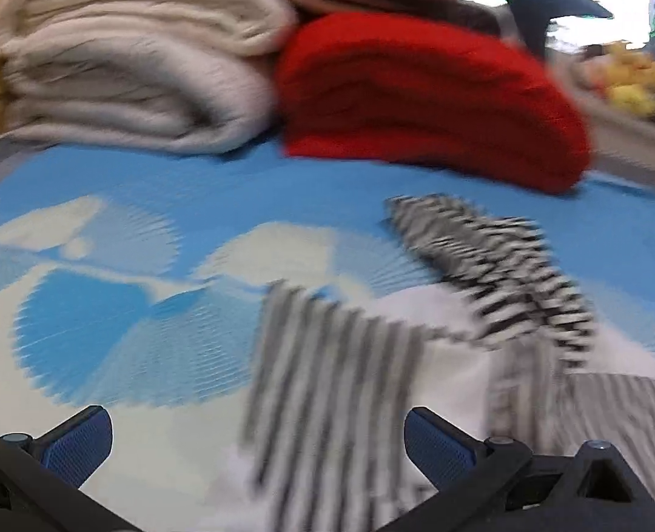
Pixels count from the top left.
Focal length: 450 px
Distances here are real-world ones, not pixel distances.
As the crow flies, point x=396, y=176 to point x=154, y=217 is 388 mm.
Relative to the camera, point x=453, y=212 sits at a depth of 518 mm.
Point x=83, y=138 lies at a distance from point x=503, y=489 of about 883 mm.
